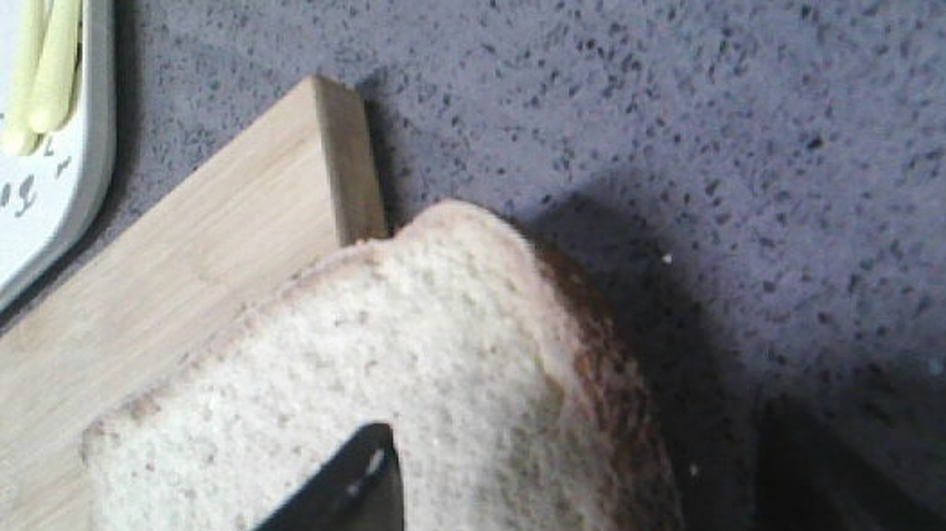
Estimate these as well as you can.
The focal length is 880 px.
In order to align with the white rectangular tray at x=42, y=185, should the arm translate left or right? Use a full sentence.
Aligning the TCP with the white rectangular tray at x=42, y=185 requires a shift to the left.
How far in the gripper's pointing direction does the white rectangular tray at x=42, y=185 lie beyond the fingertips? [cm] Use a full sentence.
The white rectangular tray at x=42, y=185 lies ahead of the gripper tips, along the gripper axis, by 23.1 cm.
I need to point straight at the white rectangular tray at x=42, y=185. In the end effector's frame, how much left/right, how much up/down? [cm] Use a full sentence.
To line the gripper up with the white rectangular tray at x=42, y=185 in its own frame, it should move 20.9 cm to the left and 3.2 cm down.
